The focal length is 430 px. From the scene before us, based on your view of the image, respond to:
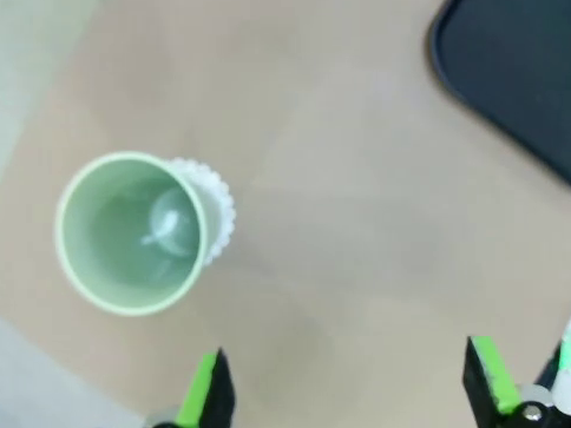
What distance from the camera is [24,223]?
0.374 metres

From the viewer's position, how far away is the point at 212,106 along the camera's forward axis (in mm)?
377

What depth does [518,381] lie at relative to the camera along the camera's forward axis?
393 mm

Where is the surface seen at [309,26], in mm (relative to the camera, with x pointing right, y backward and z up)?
(21, -377, 176)

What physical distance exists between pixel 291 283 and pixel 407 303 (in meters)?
0.111

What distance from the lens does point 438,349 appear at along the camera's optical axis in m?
0.390

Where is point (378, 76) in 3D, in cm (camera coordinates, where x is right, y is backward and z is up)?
(8.5, -38.0, 12.9)

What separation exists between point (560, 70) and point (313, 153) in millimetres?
295

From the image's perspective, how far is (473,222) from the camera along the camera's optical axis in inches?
15.25

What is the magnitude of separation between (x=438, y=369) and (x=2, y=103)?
1516 millimetres

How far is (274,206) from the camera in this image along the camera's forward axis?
381 millimetres

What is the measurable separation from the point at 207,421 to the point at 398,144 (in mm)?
330

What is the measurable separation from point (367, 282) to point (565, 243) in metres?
0.226

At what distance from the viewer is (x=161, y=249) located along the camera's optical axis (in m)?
0.373

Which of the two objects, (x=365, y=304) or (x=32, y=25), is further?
(x=32, y=25)

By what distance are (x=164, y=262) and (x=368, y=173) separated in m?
0.196

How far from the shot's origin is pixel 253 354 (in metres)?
0.384

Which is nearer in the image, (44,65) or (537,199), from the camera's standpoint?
(537,199)

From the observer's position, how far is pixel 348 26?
0.378m

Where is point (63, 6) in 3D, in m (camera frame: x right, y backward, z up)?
(-0.785, -1.231, 0.713)
